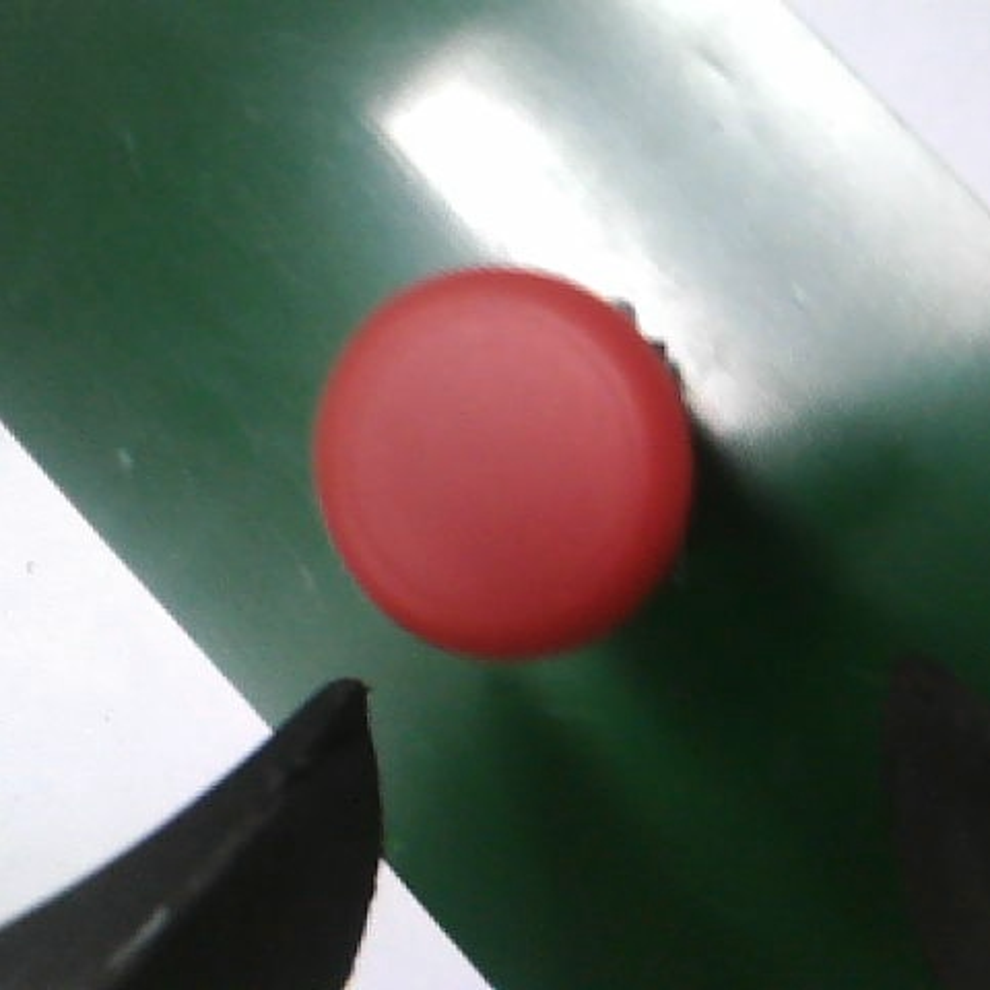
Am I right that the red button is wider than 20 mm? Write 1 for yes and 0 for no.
1

